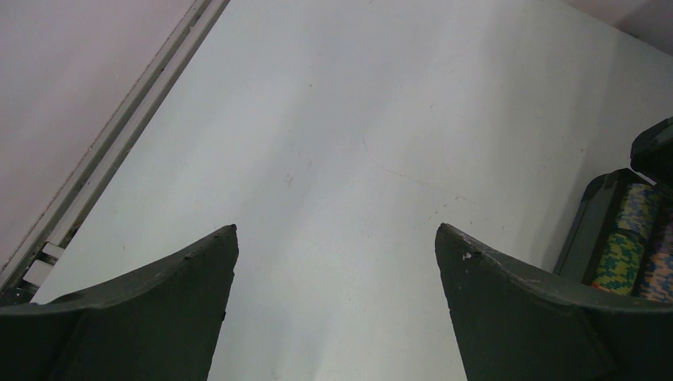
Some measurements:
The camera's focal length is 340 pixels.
Depth check: which is nearer the camera, the point at (x=401, y=270) or the point at (x=567, y=169)? -> The point at (x=401, y=270).
What distance is the point at (x=138, y=330) from the camera at? -> ~0.076 m.
What's the distance from my viewpoint to the point at (x=357, y=94)? -> ~0.438 m.
Tell me how far into the scene the point at (x=258, y=137) sits, measured from the camera. -> ~0.401 m.
Less than 0.7 m from the camera: is that where the point at (x=228, y=28) is? -> Yep.
depth from camera for the point at (x=318, y=93) -> ~0.429 m.
